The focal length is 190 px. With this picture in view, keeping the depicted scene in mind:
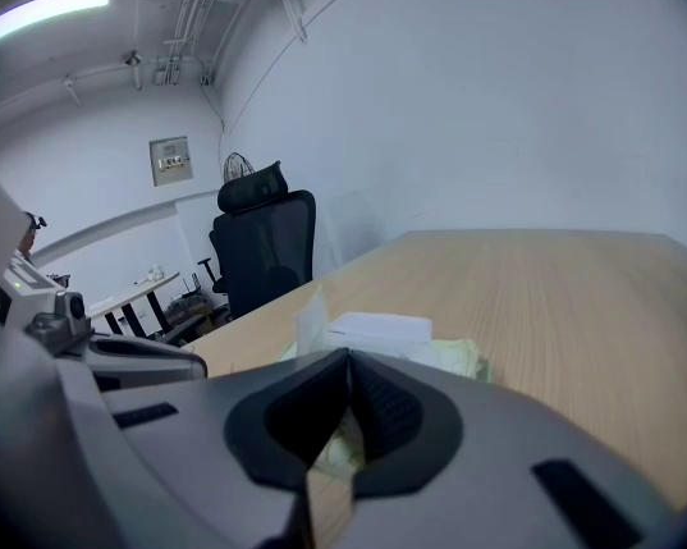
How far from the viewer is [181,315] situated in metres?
1.785

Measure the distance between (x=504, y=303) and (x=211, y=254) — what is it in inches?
103.72

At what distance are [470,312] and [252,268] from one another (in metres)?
0.789

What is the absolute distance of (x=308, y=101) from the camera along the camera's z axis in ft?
2.847

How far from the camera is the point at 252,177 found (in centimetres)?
72.6

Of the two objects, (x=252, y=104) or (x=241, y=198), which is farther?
(x=252, y=104)

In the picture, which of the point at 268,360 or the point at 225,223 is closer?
the point at 268,360

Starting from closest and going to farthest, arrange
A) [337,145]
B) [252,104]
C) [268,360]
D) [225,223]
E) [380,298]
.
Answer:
[268,360] → [380,298] → [225,223] → [337,145] → [252,104]

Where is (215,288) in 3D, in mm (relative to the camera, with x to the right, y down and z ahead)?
(-1296, 158, 1790)

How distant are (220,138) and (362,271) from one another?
268.8 cm

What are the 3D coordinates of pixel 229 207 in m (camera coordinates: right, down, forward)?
(-0.506, -0.284, 0.761)

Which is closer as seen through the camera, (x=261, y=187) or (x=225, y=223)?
(x=261, y=187)

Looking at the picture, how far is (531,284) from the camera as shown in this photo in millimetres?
225

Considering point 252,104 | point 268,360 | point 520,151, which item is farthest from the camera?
point 252,104

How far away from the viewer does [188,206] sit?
1.844 meters

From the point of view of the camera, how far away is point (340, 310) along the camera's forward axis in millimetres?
313

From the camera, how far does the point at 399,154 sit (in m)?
0.683

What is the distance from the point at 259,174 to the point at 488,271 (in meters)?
0.851

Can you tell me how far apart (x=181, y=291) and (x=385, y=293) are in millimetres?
2557

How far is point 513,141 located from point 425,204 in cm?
39.2

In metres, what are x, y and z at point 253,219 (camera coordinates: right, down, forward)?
(-0.379, -0.226, 0.758)

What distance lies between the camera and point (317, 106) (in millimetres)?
846

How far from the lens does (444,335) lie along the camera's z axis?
202 mm
